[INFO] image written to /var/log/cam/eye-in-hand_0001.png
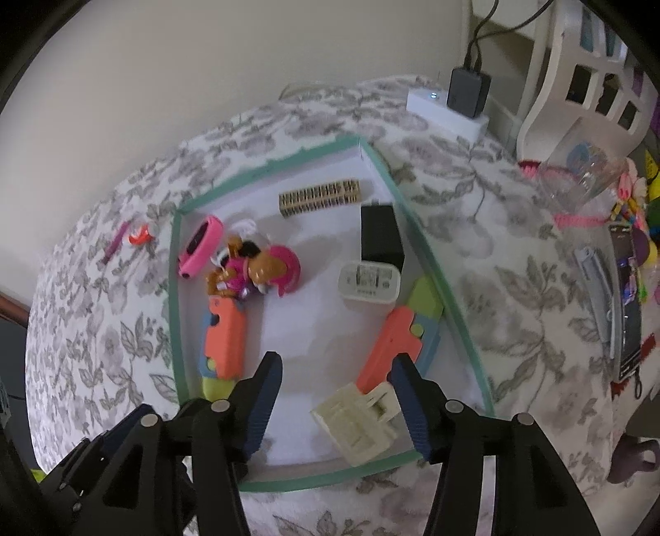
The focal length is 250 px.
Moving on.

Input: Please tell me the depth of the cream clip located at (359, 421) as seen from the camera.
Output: approx. 0.147 meters
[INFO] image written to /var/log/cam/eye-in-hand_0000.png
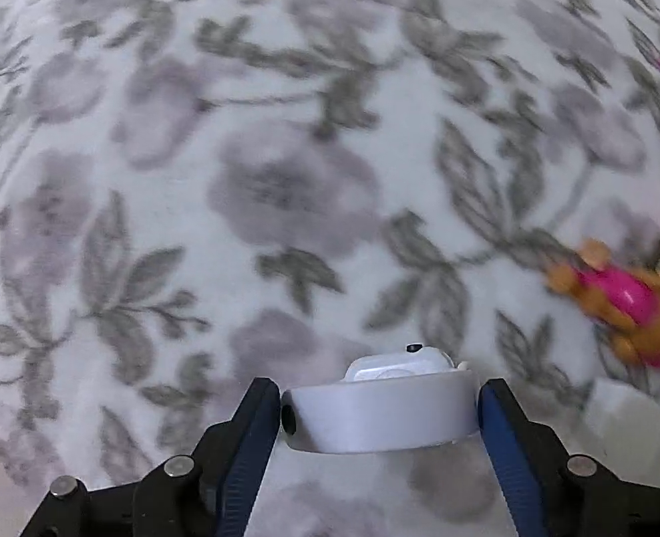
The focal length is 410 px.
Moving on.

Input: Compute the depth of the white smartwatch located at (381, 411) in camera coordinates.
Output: approx. 0.098 meters
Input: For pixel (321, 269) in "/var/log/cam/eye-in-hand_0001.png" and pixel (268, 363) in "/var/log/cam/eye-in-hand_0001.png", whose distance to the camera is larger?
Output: pixel (321, 269) in "/var/log/cam/eye-in-hand_0001.png"
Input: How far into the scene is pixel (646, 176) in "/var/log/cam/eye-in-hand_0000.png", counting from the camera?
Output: approx. 0.171 meters
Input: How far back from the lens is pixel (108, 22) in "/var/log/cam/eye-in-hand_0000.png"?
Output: approx. 0.191 meters
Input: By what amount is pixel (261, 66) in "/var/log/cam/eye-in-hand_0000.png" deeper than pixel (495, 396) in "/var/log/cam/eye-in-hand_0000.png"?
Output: approx. 0.082 meters
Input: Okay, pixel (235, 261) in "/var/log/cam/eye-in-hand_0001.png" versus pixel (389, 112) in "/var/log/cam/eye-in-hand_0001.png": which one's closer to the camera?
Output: pixel (235, 261) in "/var/log/cam/eye-in-hand_0001.png"
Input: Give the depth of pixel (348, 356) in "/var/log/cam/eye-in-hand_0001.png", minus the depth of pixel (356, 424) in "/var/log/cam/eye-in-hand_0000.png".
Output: 0.090 meters
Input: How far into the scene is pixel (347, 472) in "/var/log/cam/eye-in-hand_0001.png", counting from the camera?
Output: approx. 0.143 meters
